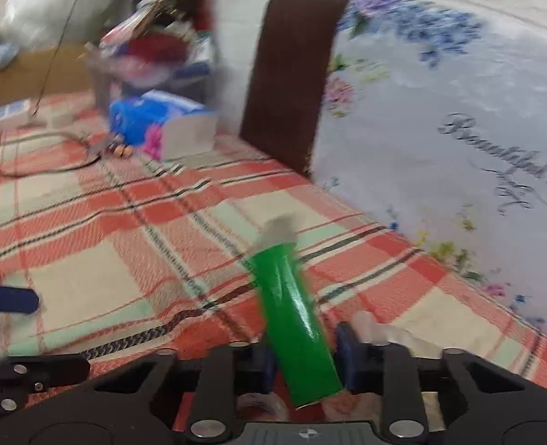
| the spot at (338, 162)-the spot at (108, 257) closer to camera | spot at (108, 257) |
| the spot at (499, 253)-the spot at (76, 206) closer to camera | spot at (499, 253) |
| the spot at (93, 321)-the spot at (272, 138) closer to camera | spot at (93, 321) |
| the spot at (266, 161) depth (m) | 0.465 |
